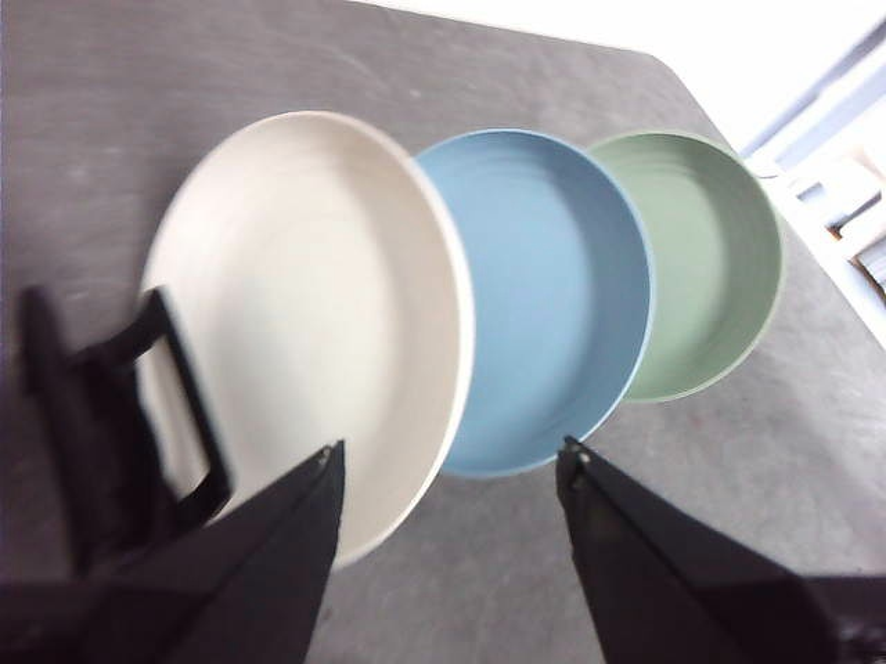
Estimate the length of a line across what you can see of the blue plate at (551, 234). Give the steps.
Real size ≈ 18.7 cm
Edges: (528, 131), (554, 455)
Size in pixels = √((554 − 528)² + (455 − 131)²) = 325 px
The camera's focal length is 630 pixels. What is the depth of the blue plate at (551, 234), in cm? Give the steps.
Depth = focal length × real size / size in pixels = 630 × 18.7 / 325 = 36.2 cm
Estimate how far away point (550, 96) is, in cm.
78.2
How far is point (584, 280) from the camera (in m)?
0.36
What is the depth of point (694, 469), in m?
0.55
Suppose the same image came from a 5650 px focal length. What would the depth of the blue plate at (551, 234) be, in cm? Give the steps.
Depth = focal length × real size / size in pixels = 5650 × 18.7 / 325 = 325.1 cm
